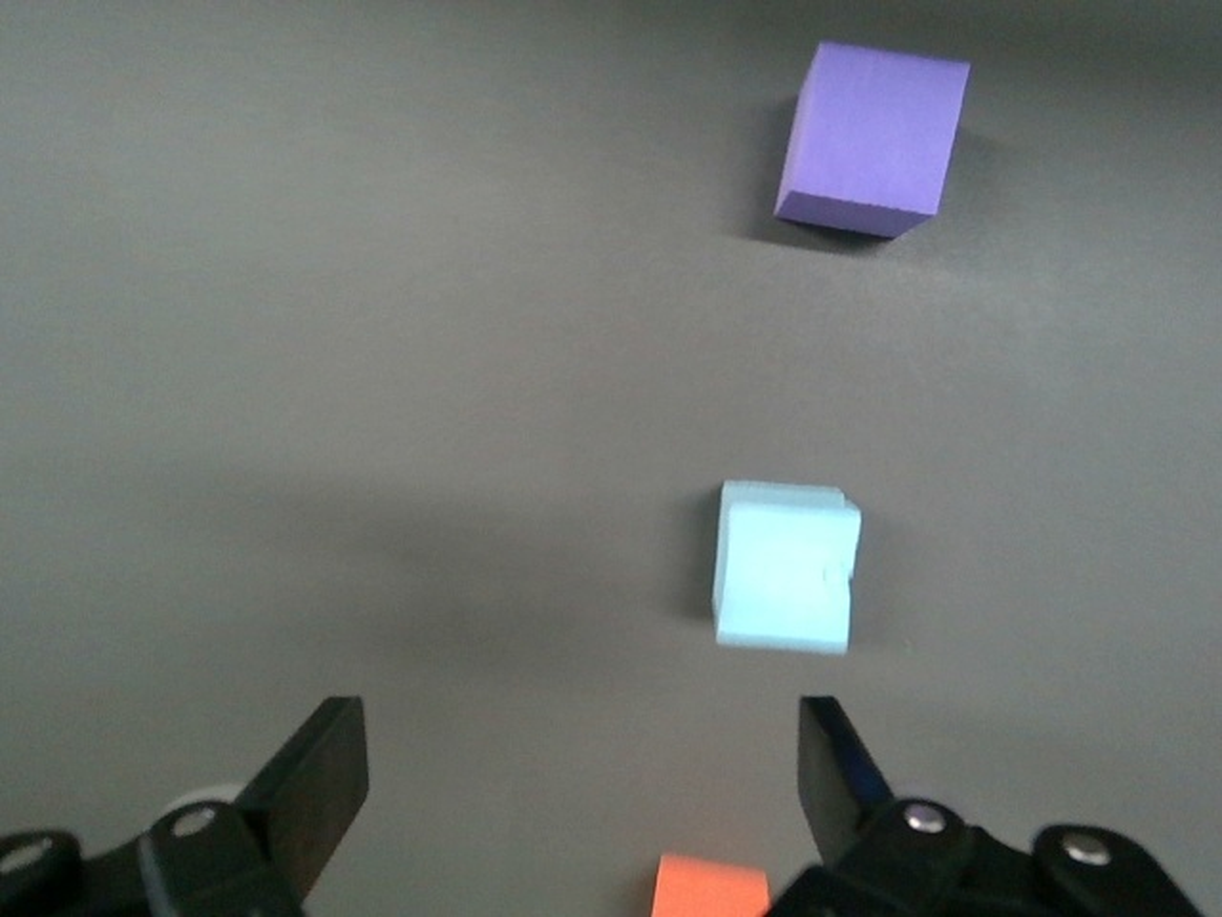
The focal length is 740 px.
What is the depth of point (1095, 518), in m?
0.365
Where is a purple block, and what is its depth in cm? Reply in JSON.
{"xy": [873, 138], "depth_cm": 29.8}
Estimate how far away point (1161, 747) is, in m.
0.377
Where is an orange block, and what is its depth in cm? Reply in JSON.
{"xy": [709, 889], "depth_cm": 39.5}
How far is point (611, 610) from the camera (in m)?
0.396
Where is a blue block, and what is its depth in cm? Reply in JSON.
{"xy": [785, 566], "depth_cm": 32.2}
